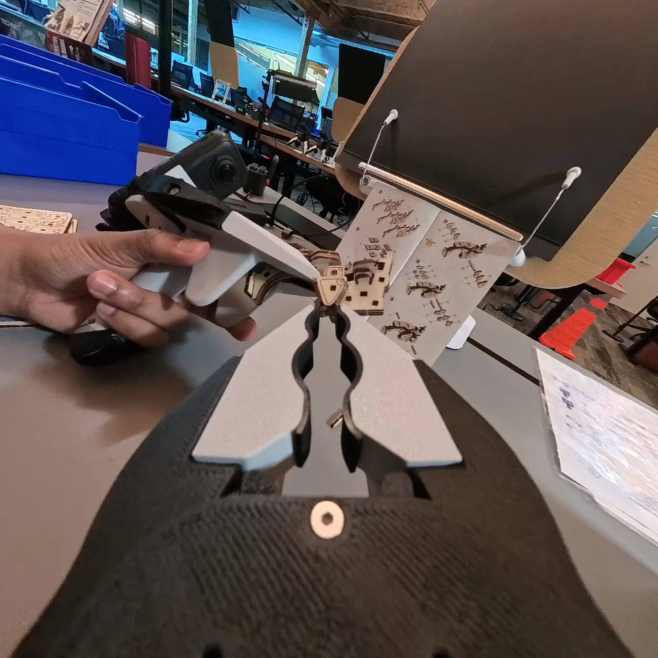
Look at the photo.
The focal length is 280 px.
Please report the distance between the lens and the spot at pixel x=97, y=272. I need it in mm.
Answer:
156 mm
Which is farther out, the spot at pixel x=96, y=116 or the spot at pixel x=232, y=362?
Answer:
the spot at pixel x=96, y=116
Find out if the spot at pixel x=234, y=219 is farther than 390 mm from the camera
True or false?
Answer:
false
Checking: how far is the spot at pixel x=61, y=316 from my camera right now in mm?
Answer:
180 mm
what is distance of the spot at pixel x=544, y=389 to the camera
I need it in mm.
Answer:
367 mm
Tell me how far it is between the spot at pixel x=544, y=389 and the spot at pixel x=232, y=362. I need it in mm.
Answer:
426 mm
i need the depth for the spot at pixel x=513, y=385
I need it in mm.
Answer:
352 mm
